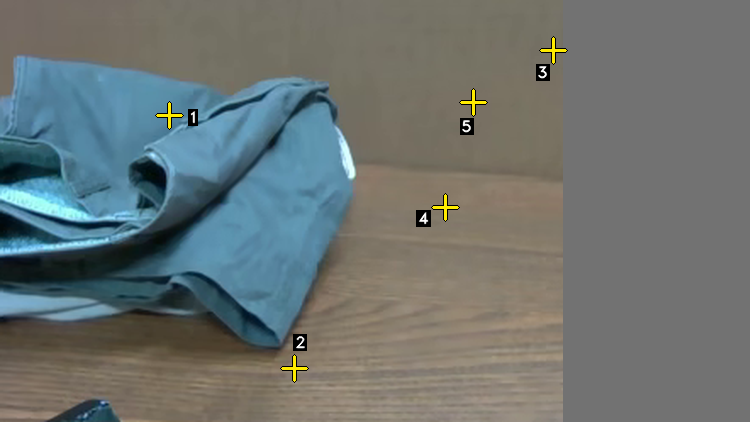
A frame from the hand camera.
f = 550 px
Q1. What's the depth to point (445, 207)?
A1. Approximately 21 inches.

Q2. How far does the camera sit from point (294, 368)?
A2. Approximately 13 inches.

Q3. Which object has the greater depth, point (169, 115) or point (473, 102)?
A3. Point (473, 102).

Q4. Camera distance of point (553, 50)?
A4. Approximately 21 inches.

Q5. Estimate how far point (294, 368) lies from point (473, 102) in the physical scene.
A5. Approximately 15 inches.

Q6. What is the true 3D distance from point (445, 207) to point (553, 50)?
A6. Approximately 8 inches.

